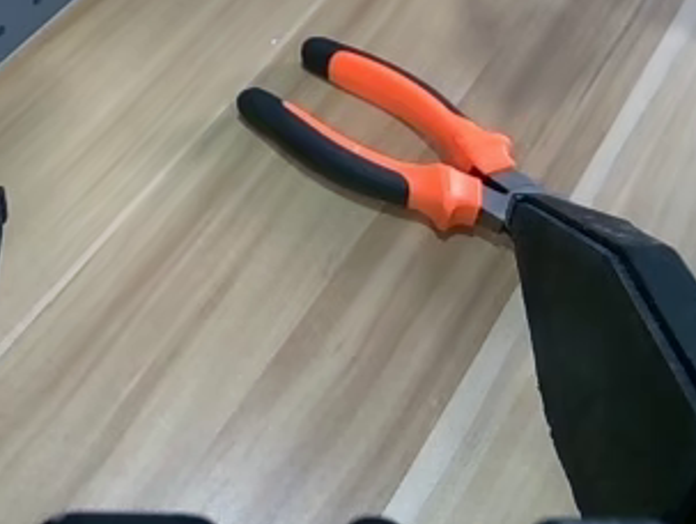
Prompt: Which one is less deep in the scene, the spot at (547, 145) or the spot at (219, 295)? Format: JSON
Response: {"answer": "spot at (219, 295)"}

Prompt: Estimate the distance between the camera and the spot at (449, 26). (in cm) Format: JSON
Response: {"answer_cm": 40.6}

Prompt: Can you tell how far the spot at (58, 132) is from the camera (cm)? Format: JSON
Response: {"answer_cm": 35.6}

